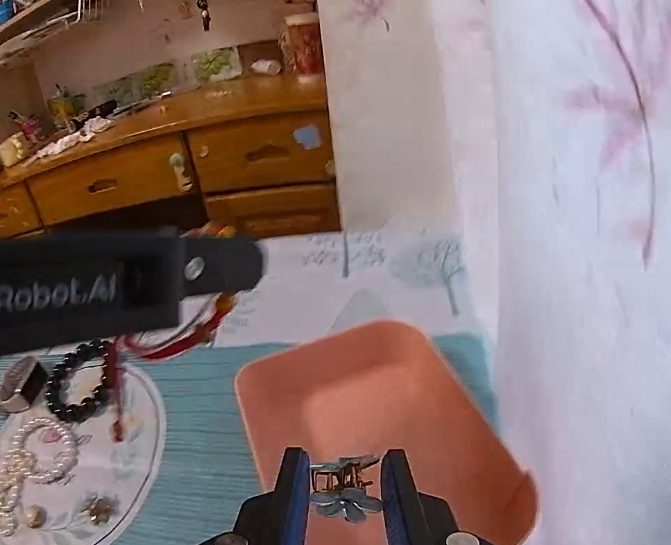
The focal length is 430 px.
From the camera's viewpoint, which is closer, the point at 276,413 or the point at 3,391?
the point at 276,413

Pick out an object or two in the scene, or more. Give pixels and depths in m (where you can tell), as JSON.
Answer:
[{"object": "pearl necklace", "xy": [30, 467]}, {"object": "round white plate", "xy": [130, 495], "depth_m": 0.260}, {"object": "black bead bracelet", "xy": [75, 384]}, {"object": "watch", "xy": [19, 387], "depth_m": 0.347}, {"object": "red bracelet", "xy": [214, 315]}, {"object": "small blue flower hair clip", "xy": [345, 495], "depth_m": 0.123}]

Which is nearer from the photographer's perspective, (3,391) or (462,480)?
(462,480)

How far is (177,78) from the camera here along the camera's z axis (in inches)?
53.30

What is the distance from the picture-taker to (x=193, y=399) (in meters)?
0.33

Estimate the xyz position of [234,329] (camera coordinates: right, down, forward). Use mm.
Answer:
(-94, 51, 392)

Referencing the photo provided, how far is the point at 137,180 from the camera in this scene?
92.8cm

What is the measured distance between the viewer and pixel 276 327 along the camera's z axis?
1.269 feet

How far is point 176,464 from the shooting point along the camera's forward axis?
28.0 cm

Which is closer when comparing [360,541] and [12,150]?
[360,541]

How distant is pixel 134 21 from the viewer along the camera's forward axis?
4.054 ft

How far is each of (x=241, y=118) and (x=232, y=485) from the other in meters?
0.75

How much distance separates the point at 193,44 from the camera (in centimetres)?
129.3

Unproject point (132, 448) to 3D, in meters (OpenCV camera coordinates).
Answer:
(-0.162, 0.133, 0.294)

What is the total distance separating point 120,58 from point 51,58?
329 millimetres

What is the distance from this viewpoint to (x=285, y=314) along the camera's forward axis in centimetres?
40.0

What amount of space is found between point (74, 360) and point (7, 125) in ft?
4.75

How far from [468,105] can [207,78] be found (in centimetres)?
131.0
